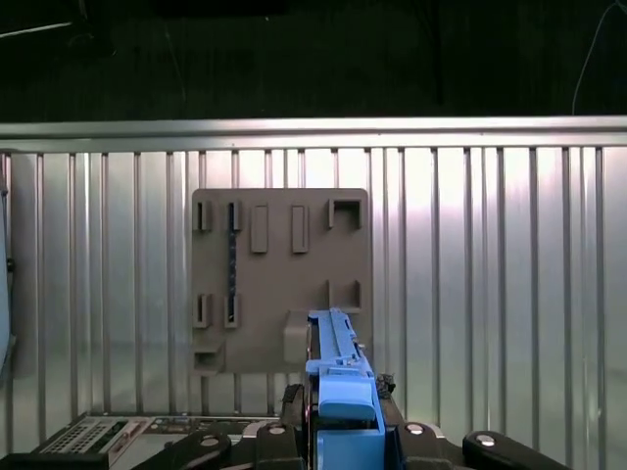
What's the range from the camera to the disk at x=339, y=362 in cm? Number only.

15.3

What's the range from the camera to the spot at pixel x=123, y=222 in cm? Number only.

46.4

What's the range from the camera to the spot at pixel x=368, y=71 in cm? Number only.

128.4

What's the range from the camera to the spot at pixel x=380, y=108 in cm? Number only.

128.6

What's the range from the camera to the spot at pixel x=383, y=192 in cm? Number only.

46.3

